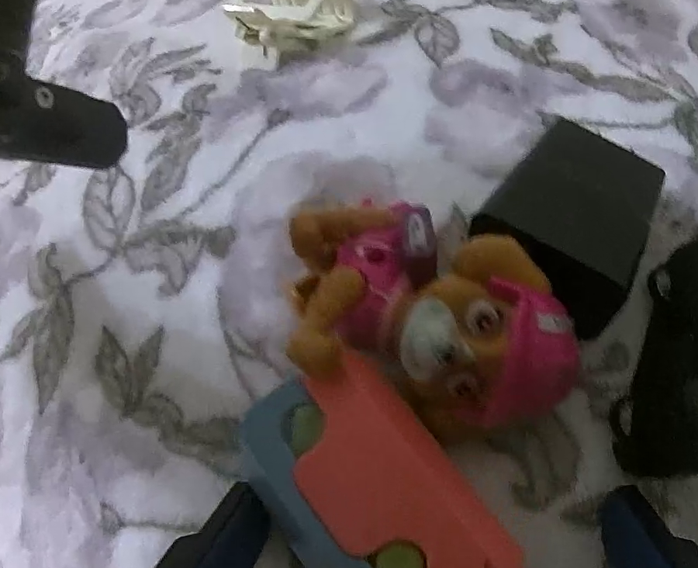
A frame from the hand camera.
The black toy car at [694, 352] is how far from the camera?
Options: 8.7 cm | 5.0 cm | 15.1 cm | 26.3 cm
8.7 cm
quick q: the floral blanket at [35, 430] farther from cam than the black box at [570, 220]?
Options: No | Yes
Yes
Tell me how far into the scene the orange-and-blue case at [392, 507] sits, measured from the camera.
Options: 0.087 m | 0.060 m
0.087 m
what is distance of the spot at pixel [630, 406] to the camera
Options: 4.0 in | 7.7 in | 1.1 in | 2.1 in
4.0 in
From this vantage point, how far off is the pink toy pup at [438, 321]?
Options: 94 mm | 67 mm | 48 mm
94 mm
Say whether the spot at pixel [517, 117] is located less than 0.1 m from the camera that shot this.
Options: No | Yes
No
